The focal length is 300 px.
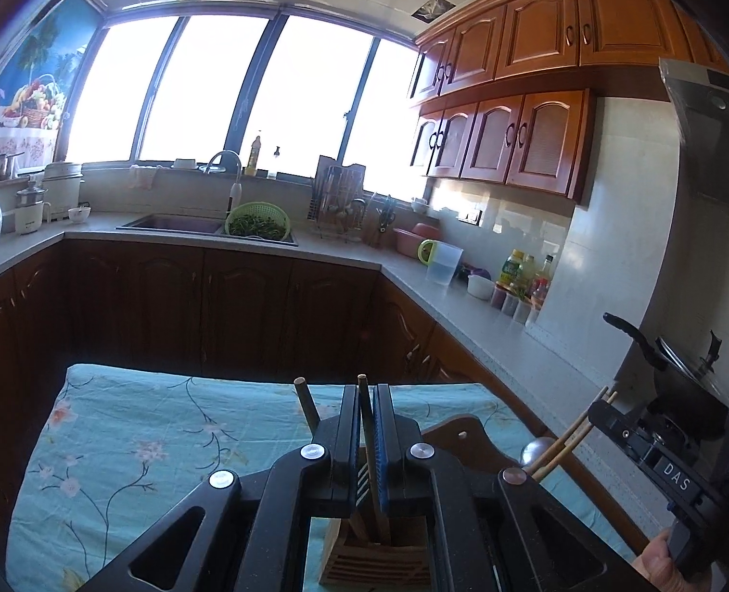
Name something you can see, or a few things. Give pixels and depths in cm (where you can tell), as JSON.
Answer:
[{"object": "dark chopstick", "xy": [361, 383]}, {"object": "wooden utensil holder", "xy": [376, 561], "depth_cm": 14.5}]

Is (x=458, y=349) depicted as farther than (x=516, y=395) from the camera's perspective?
Yes

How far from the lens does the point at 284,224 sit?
1383mm

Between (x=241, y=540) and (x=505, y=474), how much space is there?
0.233 ft

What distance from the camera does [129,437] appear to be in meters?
0.26

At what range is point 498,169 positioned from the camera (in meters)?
1.10

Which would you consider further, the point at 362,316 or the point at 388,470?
the point at 362,316

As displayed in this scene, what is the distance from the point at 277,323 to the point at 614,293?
4.033 ft

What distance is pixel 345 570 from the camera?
152 mm

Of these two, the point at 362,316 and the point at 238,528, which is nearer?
the point at 238,528

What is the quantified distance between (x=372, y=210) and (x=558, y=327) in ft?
4.05

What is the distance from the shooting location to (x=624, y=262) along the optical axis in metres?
0.59

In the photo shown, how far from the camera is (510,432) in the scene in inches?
18.01

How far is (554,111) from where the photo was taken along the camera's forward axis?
2.640ft

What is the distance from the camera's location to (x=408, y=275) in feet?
4.07

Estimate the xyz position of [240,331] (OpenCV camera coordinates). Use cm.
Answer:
(-52.4, 14.5, 121.0)

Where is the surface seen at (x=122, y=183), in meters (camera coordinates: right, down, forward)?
(-1.413, -0.696, 1.275)

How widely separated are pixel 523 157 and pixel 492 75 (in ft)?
1.45
